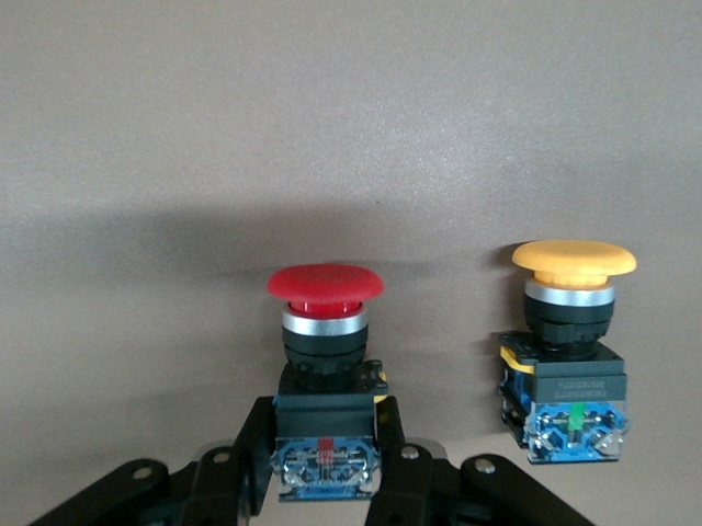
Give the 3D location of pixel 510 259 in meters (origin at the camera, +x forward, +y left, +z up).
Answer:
(0.166, -0.062, 0.002)

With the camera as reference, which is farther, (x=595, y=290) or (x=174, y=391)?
(x=174, y=391)

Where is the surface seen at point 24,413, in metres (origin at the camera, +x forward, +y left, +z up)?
(0.172, 0.134, -0.061)

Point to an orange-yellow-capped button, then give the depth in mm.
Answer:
(572, 260), 139 mm

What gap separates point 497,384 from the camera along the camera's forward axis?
17.4 cm

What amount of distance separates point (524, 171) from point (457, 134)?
0.030m

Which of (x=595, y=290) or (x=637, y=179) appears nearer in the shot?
(x=595, y=290)

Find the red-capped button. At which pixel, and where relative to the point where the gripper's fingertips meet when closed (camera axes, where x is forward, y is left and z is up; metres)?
(325, 283), offset (-0.027, -0.002, 0.054)

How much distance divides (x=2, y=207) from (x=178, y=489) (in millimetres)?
128

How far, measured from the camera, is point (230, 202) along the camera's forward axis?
0.526 feet

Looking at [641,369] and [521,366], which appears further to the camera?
[641,369]

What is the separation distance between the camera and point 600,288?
0.460 feet

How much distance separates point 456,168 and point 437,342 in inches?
2.72

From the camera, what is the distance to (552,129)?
15.9 centimetres

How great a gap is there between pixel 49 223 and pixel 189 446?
104 millimetres

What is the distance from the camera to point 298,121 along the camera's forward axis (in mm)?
156

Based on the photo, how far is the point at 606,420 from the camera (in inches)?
5.78

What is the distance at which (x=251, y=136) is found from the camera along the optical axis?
0.157 metres

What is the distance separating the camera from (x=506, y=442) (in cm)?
17.9
